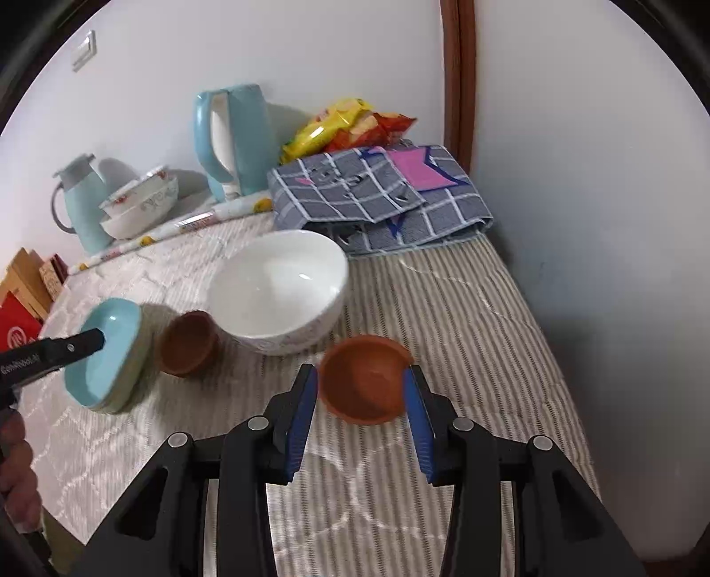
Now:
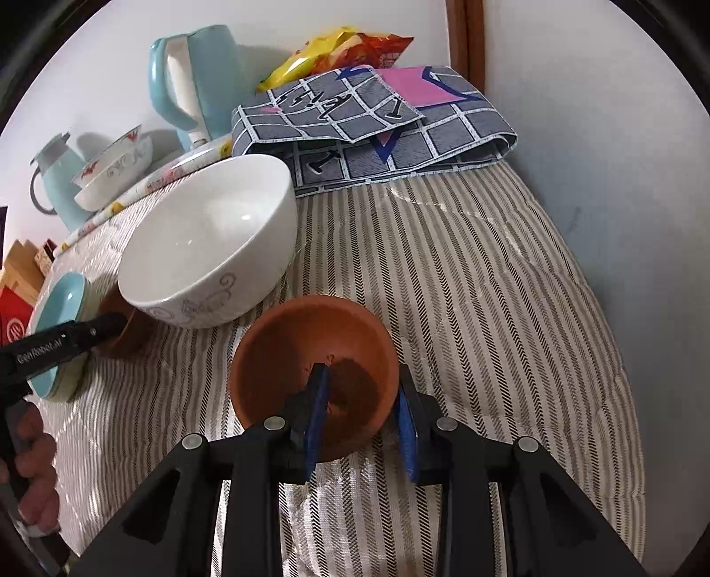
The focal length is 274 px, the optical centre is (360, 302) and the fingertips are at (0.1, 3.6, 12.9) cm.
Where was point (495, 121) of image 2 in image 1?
[477, 206]
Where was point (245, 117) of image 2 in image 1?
[287, 188]
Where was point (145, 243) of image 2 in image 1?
[225, 286]
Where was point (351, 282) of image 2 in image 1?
[379, 327]
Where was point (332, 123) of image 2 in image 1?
[356, 201]
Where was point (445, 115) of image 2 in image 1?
[440, 198]
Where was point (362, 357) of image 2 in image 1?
[399, 381]
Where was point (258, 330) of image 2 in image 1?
[328, 360]
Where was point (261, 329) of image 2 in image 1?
[329, 359]
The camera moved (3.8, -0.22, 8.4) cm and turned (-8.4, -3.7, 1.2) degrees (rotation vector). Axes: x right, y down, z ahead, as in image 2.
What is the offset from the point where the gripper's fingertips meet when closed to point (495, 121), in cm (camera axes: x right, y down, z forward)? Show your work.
Same point in image 1: (477, 206)
Lens distortion: too large to triangulate
Estimated depth: about 17.5 cm
Right of the camera: about 11.6 cm
Down from the camera: about -15.4 cm
Offset = (right, down, depth) - fingertips = (11.6, -15.4, 17.5) - (0.1, 3.6, 12.9) = (11.5, -19.0, 4.6) cm
Between the fingers? no
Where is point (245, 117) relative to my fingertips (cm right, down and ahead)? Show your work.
Same point in image 1: (287, 188)
Lens distortion: too large to triangulate
Estimated depth: about 20.1 cm
Right of the camera: about -11.0 cm
Down from the camera: about -17.7 cm
Offset = (right, down, depth) - fingertips = (-11.0, -17.7, 20.1) - (0.1, 3.6, 12.9) = (-11.1, -21.3, 7.2) cm
Between the fingers? no
